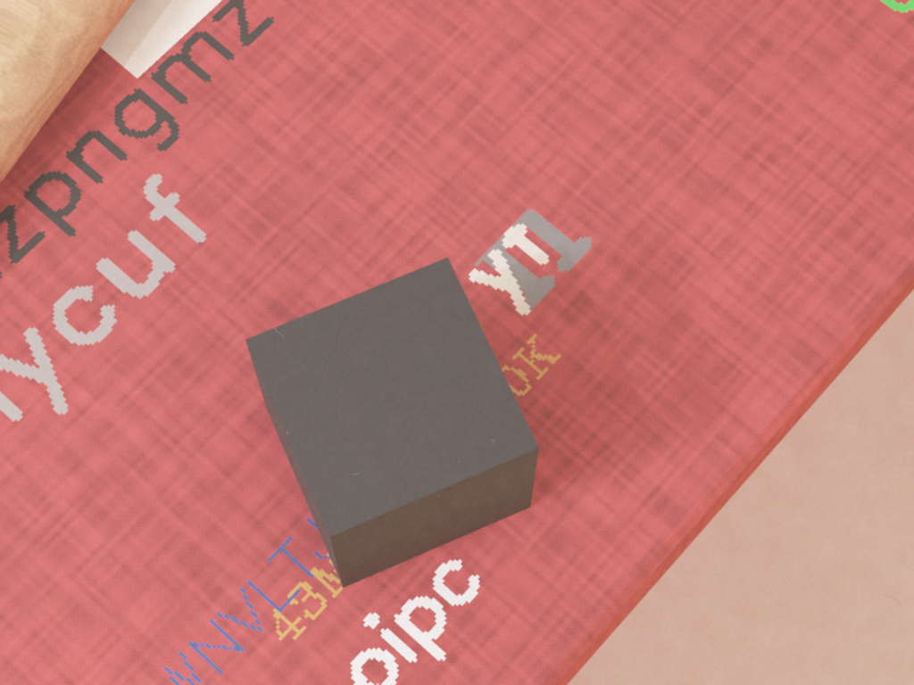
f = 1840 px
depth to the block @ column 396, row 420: 13.1 in.
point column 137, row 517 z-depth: 14.5 in.
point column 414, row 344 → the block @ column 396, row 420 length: 0.6 in.
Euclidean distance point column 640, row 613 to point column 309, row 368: 27.2 in.
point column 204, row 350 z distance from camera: 15.0 in.
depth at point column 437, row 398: 13.2 in.
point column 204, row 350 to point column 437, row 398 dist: 2.7 in.
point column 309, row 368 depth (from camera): 13.2 in.
